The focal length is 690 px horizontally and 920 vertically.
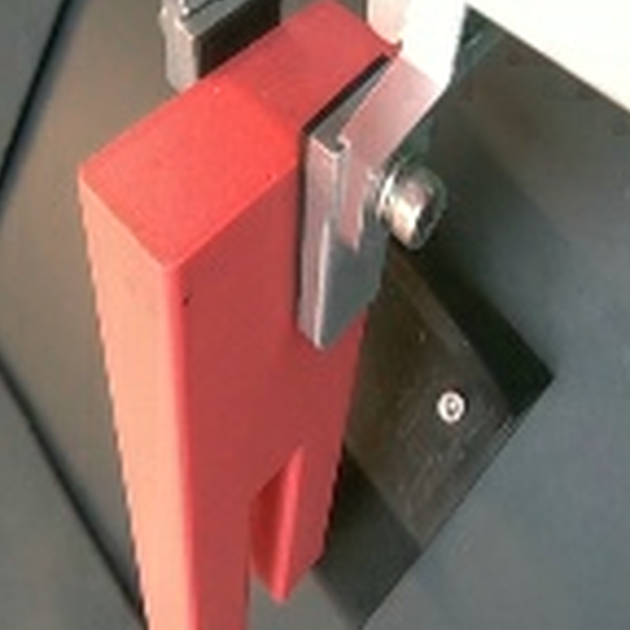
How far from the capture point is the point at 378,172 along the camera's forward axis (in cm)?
11.0

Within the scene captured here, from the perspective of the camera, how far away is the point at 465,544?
0.964ft

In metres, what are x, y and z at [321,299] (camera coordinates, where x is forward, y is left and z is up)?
(0.139, -0.001, 0.002)

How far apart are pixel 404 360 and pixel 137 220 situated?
194mm

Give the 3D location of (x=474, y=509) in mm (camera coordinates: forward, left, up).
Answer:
(292, -67, -62)

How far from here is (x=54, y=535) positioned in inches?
15.05

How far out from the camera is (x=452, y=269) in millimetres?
284

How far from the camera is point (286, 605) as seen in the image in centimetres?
33.6

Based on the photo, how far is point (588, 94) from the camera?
26.7cm

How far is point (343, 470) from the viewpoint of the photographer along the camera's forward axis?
0.304m

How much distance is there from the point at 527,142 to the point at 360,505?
0.130 meters

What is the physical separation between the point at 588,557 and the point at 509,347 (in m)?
0.072

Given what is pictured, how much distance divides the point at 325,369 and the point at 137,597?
0.255 m

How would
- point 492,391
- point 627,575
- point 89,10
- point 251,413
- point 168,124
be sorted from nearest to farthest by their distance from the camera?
point 168,124 < point 251,413 < point 492,391 < point 627,575 < point 89,10

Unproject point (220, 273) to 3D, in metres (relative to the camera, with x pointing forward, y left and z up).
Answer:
(0.121, 0.017, 0.005)

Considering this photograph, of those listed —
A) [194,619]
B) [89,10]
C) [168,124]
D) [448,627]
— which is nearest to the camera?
[168,124]

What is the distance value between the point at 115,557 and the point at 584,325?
0.881ft

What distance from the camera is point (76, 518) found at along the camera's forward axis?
0.388 meters

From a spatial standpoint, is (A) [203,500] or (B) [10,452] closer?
(A) [203,500]

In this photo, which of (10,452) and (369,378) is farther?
(10,452)

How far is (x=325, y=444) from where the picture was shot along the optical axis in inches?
8.01

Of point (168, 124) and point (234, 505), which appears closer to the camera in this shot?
point (168, 124)

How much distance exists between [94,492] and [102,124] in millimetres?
160
